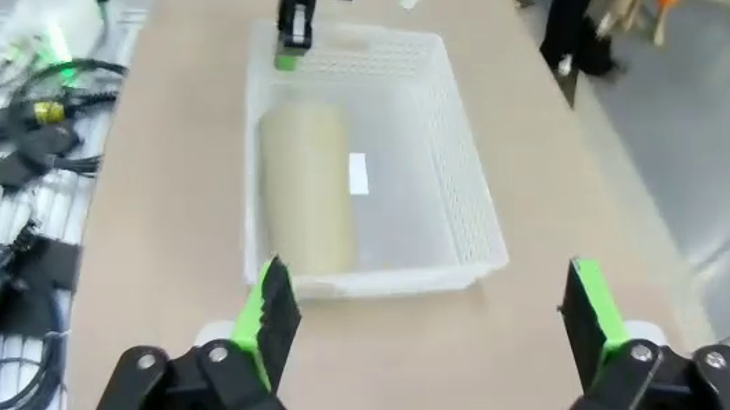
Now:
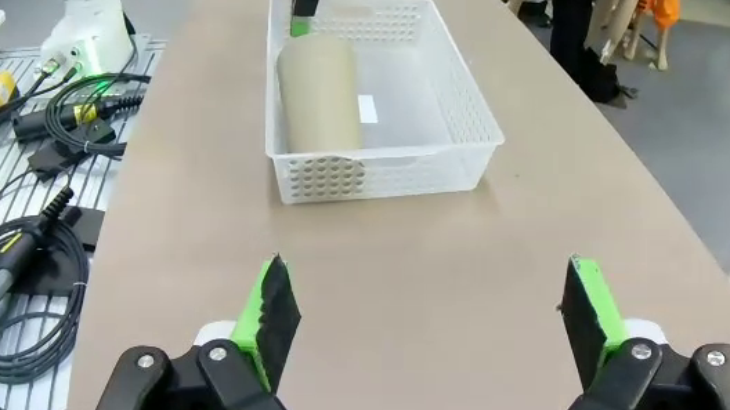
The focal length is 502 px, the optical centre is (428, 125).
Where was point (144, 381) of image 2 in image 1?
on the gripper
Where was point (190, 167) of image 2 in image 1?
[161, 243]
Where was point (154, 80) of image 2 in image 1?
[120, 107]
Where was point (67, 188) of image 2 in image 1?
[33, 217]
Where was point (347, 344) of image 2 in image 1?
out of view
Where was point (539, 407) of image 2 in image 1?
out of view
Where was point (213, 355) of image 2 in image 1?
on the gripper
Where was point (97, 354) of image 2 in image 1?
out of view
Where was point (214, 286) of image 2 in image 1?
hidden
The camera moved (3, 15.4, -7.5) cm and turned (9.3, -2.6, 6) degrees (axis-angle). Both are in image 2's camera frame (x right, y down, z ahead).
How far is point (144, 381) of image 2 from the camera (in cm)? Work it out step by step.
Same point in image 1: it moves with the camera, so can't triangulate
Depth by eye ≈ 7.5 cm
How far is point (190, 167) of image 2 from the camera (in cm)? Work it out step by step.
Same point in image 1: (161, 243)
Lens distortion: too large to triangulate
Depth by eye ≈ 46.7 cm
